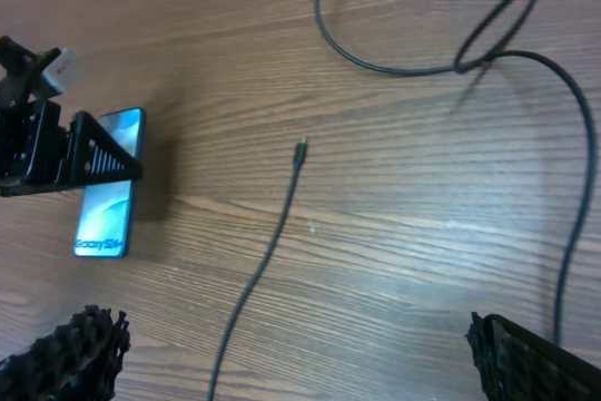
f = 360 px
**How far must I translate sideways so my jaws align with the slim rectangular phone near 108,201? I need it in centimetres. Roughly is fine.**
left by 20

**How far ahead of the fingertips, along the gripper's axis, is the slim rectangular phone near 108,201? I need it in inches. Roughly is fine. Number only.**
10

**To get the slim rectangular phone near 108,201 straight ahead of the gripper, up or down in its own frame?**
down

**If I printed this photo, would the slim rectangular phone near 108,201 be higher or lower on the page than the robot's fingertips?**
higher

